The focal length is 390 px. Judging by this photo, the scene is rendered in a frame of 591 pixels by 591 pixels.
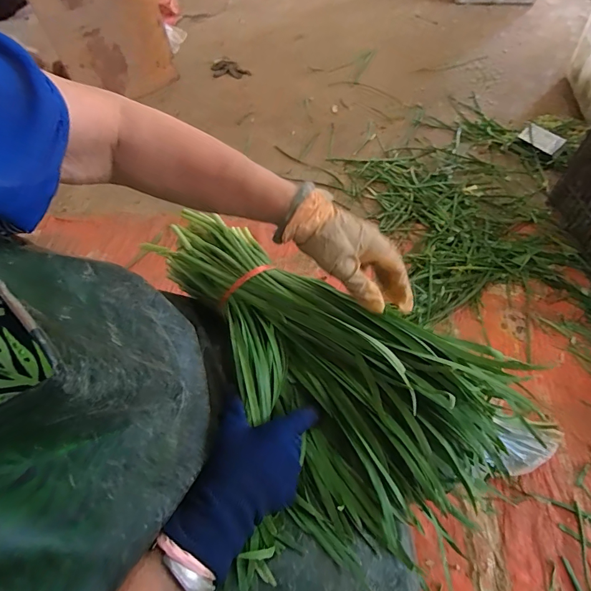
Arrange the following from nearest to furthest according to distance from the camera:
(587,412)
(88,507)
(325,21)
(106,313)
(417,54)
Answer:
(88,507) < (106,313) < (587,412) < (417,54) < (325,21)

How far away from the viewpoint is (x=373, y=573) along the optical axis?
35.3 cm

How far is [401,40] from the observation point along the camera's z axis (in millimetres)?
1772

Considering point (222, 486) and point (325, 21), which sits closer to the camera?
point (222, 486)

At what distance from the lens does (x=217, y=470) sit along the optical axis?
34.1cm

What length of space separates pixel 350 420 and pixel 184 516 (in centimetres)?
18.0

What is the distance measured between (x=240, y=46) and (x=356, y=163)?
3.180ft

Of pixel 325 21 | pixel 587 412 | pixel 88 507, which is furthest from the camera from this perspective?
pixel 325 21

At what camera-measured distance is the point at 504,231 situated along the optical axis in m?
1.05

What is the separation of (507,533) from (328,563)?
19.32 inches

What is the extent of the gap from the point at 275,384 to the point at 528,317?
76.2cm

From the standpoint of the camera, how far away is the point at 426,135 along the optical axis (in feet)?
4.39

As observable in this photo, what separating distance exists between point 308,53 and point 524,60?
0.91 m

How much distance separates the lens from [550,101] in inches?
56.97

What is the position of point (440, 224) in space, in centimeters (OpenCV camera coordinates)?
(39.5, -19.5, 106.0)

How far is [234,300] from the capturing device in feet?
1.47

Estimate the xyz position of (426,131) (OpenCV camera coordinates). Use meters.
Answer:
(0.453, -0.567, 1.347)

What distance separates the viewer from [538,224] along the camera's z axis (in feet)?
3.52

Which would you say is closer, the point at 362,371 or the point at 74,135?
the point at 74,135

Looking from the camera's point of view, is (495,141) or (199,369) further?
(495,141)

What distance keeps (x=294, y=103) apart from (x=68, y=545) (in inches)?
61.82

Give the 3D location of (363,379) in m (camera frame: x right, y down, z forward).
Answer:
(0.072, 0.089, 0.412)

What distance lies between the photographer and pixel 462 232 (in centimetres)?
103.3
